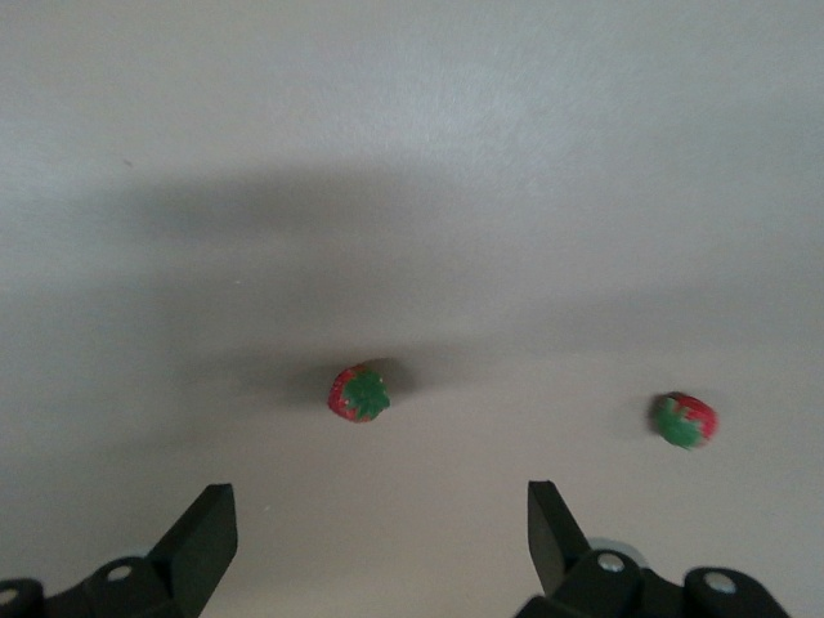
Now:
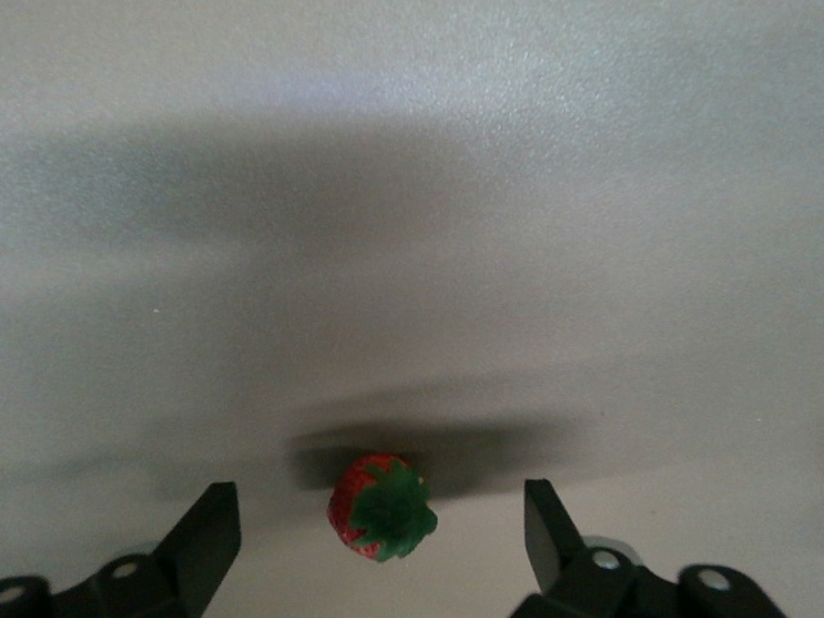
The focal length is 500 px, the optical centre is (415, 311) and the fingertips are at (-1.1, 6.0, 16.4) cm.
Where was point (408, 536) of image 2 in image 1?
[373, 406]
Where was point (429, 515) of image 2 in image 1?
[384, 397]
